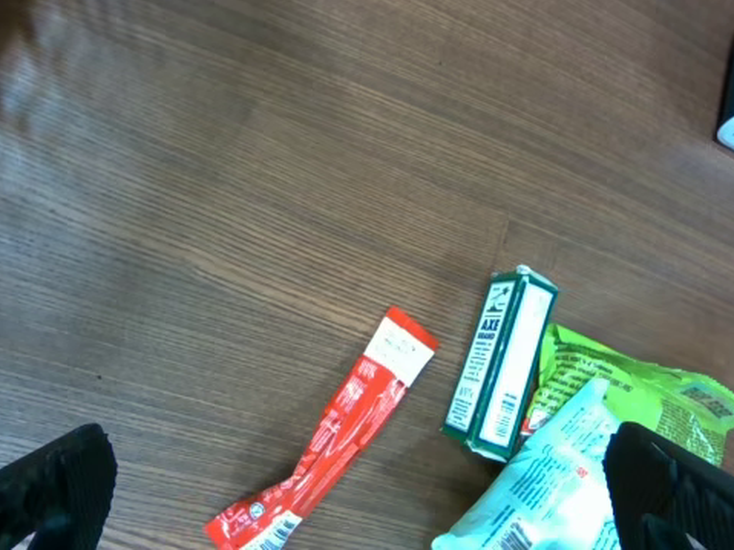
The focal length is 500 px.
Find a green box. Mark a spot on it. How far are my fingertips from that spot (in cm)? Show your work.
Where the fingertips would meet: at (357, 451), depth ≈ 9.5 cm
Green box: at (492, 391), depth ≈ 25.0 cm
Forward = object depth - fingertip depth = 25.0 - 9.5 = 15.5 cm
Right of the fingertips ≈ 6.6 cm
Down from the fingertips ≈ 2.5 cm
Total distance = √(forward² + right² + down²) = √(15.5² + 6.6² + 2.5²) = 17.0 cm
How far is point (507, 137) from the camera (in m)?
0.310
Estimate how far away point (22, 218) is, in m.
0.233
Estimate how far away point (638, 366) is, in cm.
27.7
